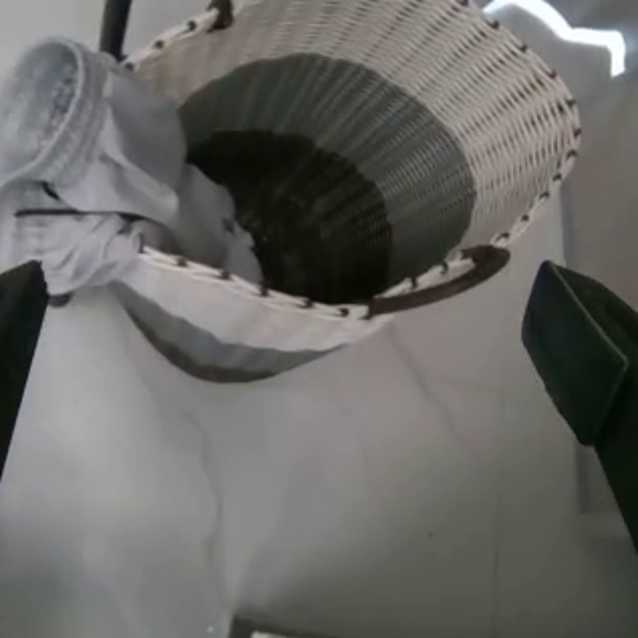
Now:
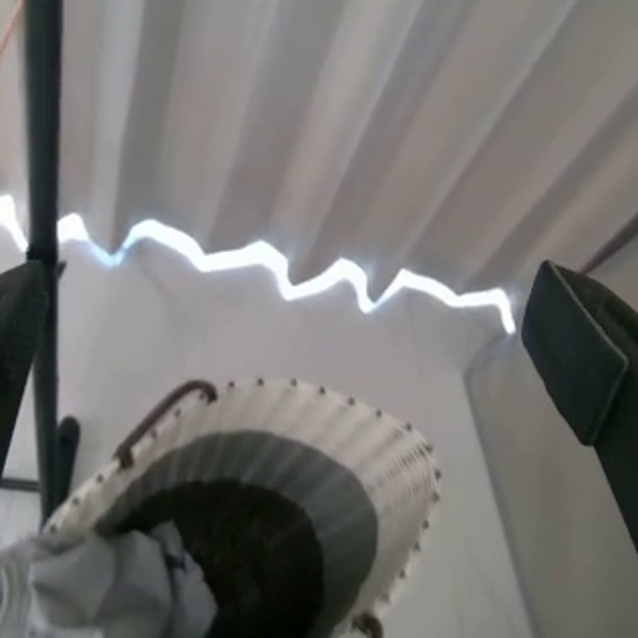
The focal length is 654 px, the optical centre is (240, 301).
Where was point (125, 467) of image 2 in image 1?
[221, 28]
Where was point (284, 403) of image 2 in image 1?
[409, 19]
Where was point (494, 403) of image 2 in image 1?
[585, 147]
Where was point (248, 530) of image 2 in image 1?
[306, 208]
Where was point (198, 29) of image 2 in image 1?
out of view
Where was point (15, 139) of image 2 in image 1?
out of view
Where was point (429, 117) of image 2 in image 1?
out of view
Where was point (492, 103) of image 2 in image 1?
out of view
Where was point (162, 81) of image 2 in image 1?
out of view
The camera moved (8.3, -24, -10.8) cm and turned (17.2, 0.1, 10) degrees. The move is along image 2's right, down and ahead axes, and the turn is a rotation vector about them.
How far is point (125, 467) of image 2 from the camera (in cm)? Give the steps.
In image 1: (221, 28)
Lens distortion: small
With the camera's turn undone = (221, 28) rotated by (-17.2, -0.1, -10) degrees = (194, 244)
Shift in y = 244 - 467 = -223 px
Pixels from centre = 244 - 301 = -57 px
Depth = (focal length · move down - pixels from centre · move ahead) / shift = (654 · (-24) - (-57) · (-10.8)) / (-223) = (-15696 - 615.6) / (-223) = -16311.6 / (-223) = 73.1 cm
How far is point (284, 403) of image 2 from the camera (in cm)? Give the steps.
In image 1: (409, 19)
Lens distortion: small
With the camera's turn undone = (409, 19) rotated by (-17.2, -0.1, -10) degrees = (363, 208)
Shift in y = 208 - 403 = -195 px
Pixels from centre = 208 - 301 = -93 px
Depth = (focal length · move down - pixels from centre · move ahead) / shift = (654 · (-24) - (-93) · (-10.8)) / (-195) = (-15696 - 1004.4) / (-195) = -16700.4 / (-195) = 85.6 cm
